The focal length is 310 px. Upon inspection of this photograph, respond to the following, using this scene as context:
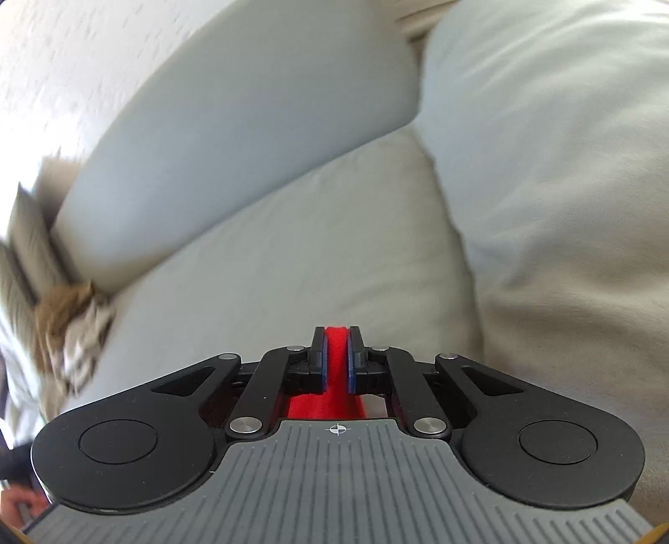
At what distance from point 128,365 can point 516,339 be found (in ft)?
1.35

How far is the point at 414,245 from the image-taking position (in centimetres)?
19.7

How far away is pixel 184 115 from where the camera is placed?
351 mm

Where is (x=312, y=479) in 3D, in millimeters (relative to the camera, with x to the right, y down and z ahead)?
(-5, 36, 44)

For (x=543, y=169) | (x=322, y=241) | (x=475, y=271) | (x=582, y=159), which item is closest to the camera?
(x=582, y=159)

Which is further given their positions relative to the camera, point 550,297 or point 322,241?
point 322,241

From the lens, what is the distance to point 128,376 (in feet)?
0.99

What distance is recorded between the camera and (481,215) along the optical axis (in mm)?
163

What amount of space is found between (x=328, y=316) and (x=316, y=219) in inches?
3.83

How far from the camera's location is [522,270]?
12.1cm

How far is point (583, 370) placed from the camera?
80 millimetres

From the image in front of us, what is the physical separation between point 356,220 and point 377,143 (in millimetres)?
97

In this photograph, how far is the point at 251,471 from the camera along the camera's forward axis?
44 millimetres

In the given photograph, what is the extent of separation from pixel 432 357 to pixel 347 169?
192mm

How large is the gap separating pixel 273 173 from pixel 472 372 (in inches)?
13.68

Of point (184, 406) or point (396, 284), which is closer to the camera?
point (184, 406)

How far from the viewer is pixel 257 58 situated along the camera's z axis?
30.0cm

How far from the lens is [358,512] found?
0.120ft

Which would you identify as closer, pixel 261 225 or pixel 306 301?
pixel 306 301

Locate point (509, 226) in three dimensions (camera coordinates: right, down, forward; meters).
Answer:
(0.080, -0.019, 0.134)

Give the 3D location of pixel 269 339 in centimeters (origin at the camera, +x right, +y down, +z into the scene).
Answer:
(-5.0, 5.1, 20.9)

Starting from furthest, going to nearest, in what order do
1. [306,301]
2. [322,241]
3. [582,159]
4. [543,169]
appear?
[322,241]
[306,301]
[543,169]
[582,159]

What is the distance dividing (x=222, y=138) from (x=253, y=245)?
0.17 meters
